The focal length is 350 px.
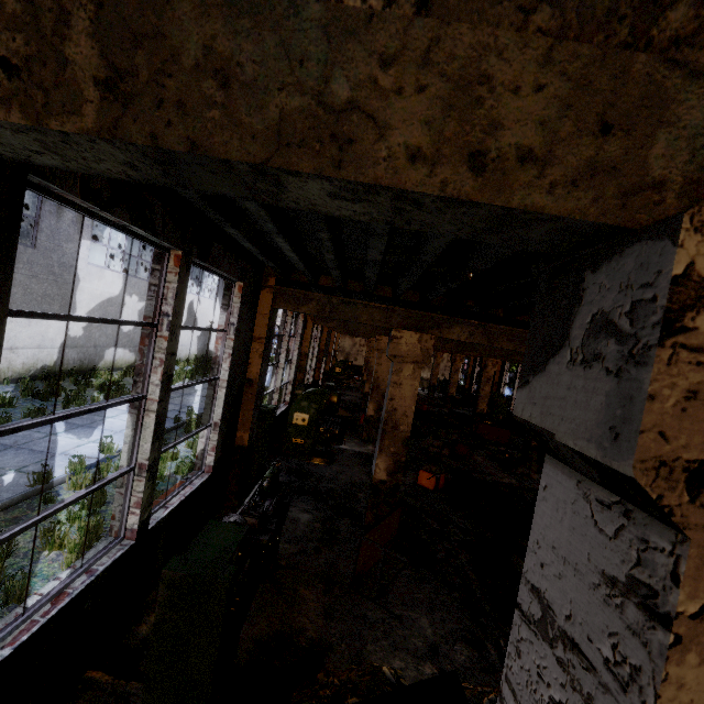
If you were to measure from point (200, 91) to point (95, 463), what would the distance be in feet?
29.7

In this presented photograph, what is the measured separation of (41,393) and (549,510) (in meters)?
14.7

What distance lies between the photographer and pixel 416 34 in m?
0.72

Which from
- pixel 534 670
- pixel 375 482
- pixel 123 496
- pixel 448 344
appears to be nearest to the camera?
pixel 534 670

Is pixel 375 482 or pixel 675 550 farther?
pixel 375 482

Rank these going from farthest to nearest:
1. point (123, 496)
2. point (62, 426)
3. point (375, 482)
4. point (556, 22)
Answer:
1. point (62, 426)
2. point (375, 482)
3. point (123, 496)
4. point (556, 22)

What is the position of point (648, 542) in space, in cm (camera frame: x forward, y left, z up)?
(79, -67, -43)

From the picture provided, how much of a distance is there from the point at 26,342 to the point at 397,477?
14511mm

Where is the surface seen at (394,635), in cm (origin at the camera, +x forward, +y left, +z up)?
(445, -54, -358)

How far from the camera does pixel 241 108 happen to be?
2.61ft

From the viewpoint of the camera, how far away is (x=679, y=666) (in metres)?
0.71

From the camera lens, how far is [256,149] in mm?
824

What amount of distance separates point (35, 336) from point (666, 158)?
58.2ft

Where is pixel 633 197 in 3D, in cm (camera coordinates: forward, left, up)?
(80, -64, 35)

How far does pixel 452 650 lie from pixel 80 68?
5929 mm

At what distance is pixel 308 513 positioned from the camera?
23.3ft

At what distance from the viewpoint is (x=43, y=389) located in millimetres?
12609

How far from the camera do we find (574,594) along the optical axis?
3.24 feet

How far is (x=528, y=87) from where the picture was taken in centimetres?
74

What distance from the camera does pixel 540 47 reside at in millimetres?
710

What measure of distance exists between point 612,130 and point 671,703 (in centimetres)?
119

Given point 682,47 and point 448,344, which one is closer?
point 682,47

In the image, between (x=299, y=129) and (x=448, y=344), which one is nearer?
(x=299, y=129)
